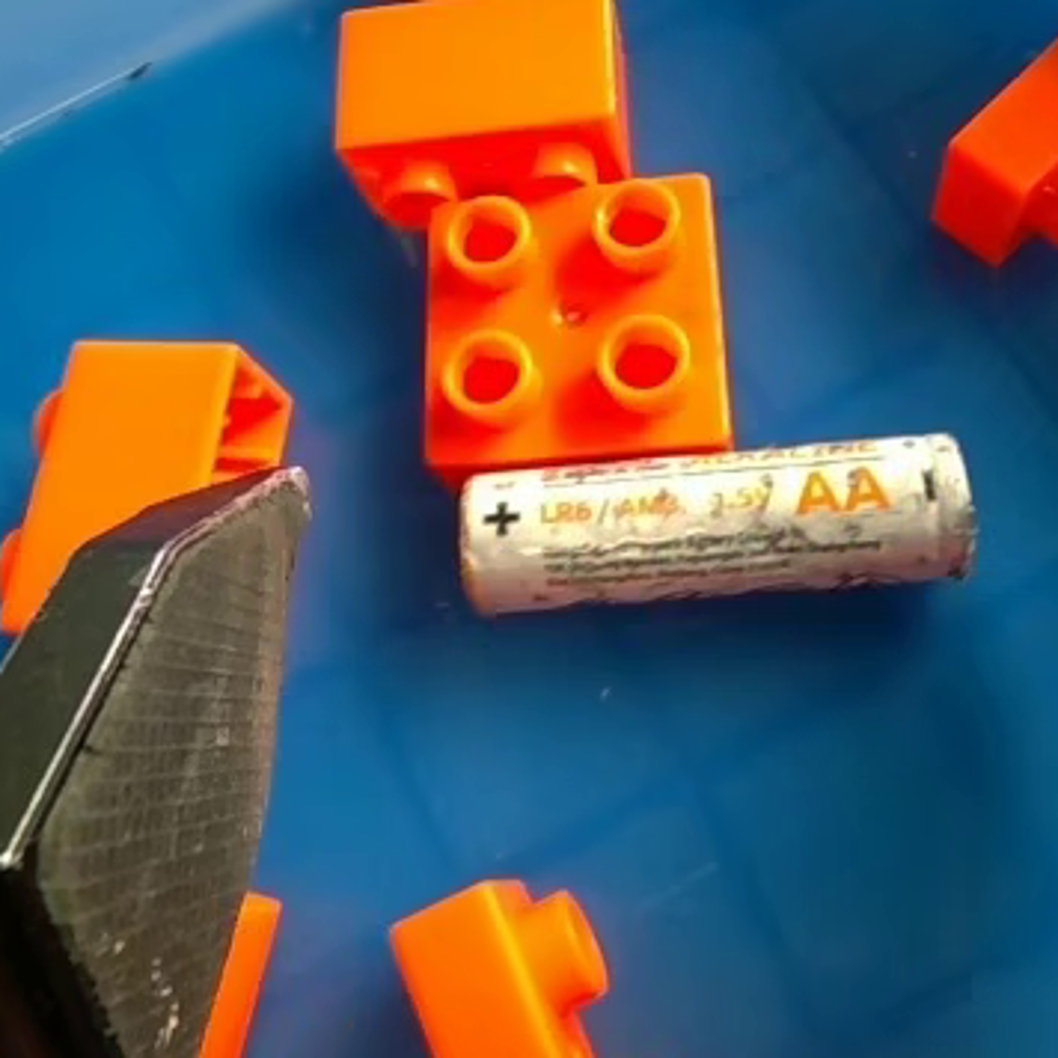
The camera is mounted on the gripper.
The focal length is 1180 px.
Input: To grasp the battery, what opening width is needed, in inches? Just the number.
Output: 0.5
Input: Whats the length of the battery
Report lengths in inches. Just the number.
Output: 1.8
